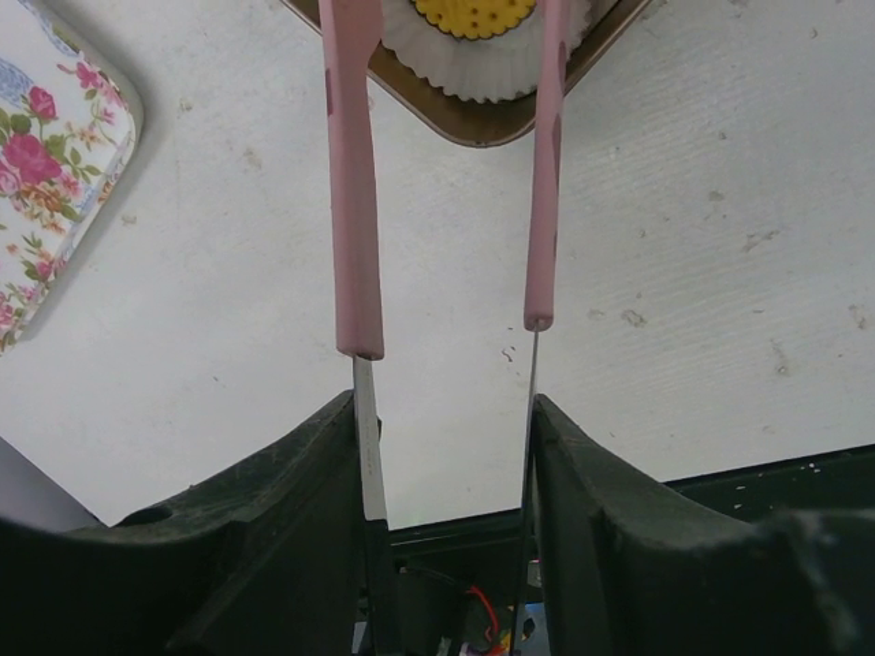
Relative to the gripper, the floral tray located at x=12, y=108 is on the left.
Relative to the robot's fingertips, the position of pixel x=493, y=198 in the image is higher.
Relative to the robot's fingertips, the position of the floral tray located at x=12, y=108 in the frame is higher.
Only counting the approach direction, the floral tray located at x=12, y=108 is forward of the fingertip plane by 150 millimetres.
